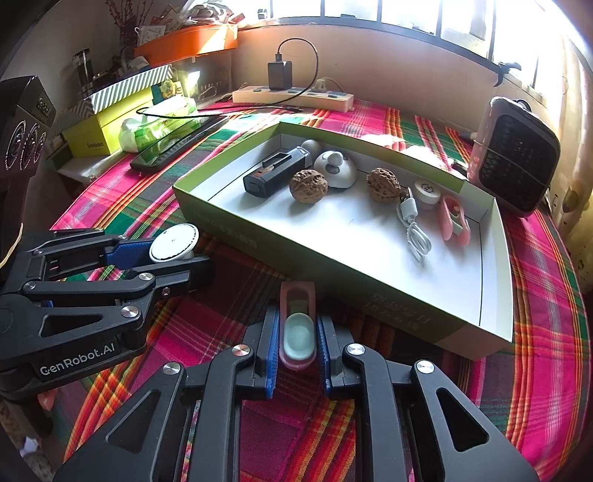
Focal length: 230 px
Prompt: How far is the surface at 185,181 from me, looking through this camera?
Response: 0.154 meters

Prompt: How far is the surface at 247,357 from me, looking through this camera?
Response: 0.075 meters

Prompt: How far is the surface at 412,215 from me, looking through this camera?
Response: 0.162 meters

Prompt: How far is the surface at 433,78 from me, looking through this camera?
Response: 0.335 meters

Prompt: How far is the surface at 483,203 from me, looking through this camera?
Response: 0.158 meters

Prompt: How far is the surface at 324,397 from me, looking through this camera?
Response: 0.097 meters

